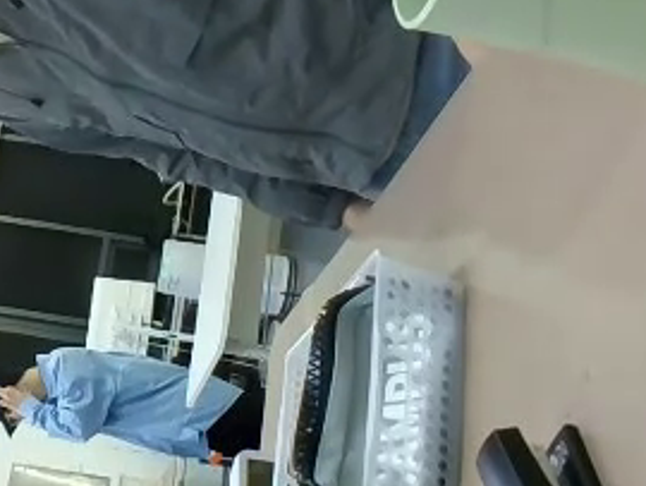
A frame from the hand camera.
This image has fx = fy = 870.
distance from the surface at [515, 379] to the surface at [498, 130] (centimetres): 19.9
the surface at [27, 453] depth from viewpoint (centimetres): 548.2
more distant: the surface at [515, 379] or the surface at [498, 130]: surface at [498, 130]
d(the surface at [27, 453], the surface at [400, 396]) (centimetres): 542.0
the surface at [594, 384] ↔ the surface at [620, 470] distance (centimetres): 5.5
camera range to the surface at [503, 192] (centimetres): 61.7
